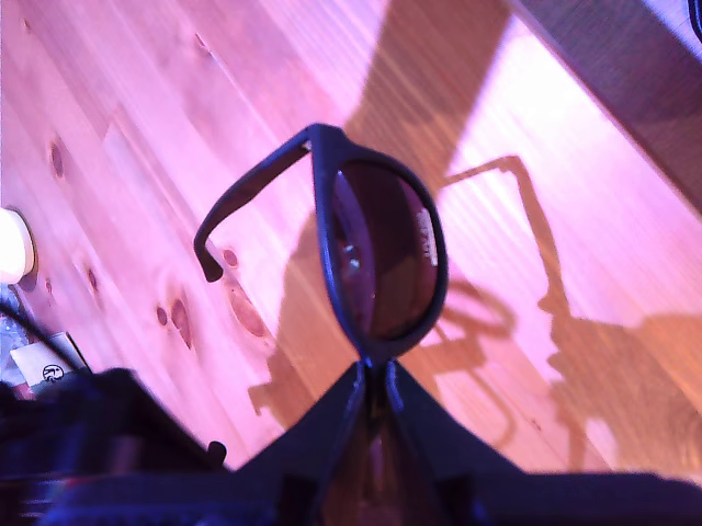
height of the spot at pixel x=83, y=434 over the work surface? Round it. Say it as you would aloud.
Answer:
sixteen centimetres
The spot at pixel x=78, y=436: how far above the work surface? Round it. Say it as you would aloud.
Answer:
seventeen centimetres
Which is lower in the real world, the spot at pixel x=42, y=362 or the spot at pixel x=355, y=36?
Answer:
the spot at pixel x=355, y=36
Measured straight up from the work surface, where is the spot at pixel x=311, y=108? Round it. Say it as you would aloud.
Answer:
zero centimetres
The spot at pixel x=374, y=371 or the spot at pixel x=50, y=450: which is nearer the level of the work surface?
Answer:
the spot at pixel x=374, y=371
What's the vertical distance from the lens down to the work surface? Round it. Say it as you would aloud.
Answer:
twenty-one centimetres
